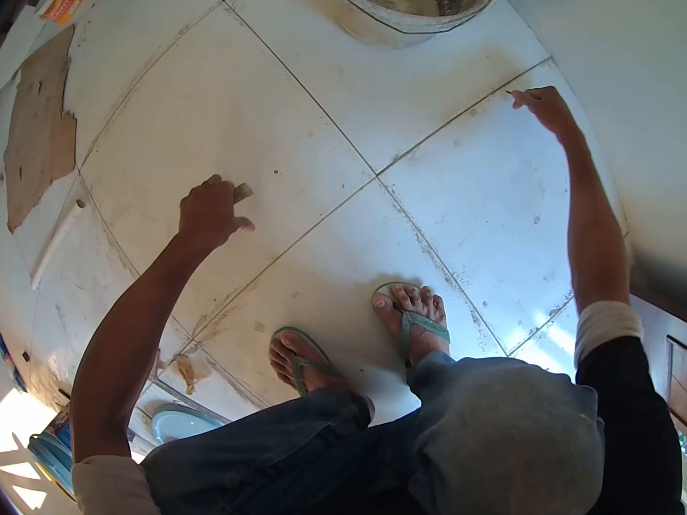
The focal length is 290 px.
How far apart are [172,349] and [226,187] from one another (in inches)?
16.37

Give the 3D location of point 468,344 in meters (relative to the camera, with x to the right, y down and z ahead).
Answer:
(0.262, 0.188, 0.558)

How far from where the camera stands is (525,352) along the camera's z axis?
1.873ft

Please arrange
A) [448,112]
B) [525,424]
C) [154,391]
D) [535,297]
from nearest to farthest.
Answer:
[525,424] < [448,112] < [535,297] < [154,391]

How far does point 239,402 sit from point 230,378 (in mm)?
72

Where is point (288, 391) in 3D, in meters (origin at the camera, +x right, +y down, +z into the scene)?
(-0.130, 0.296, 0.594)

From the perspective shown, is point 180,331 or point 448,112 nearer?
point 448,112

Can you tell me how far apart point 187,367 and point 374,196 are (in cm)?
55.6

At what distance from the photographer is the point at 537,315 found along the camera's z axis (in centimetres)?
54.7

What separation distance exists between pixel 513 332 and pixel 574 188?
36.8 cm

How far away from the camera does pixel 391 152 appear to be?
1.512ft

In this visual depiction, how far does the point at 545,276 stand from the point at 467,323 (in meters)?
0.210

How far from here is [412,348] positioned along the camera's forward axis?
487 millimetres

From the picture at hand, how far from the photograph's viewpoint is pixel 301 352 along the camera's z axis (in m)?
0.521

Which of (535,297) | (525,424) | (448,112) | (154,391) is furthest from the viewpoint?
(154,391)

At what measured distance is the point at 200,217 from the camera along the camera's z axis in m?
0.352

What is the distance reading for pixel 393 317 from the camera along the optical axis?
49.3 cm

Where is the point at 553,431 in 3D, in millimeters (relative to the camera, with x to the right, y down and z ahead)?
(93, 83, 90)

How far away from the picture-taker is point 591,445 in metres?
0.078

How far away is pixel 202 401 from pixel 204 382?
6.4cm

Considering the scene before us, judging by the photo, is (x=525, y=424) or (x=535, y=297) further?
(x=535, y=297)

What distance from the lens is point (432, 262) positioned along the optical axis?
1.670 ft
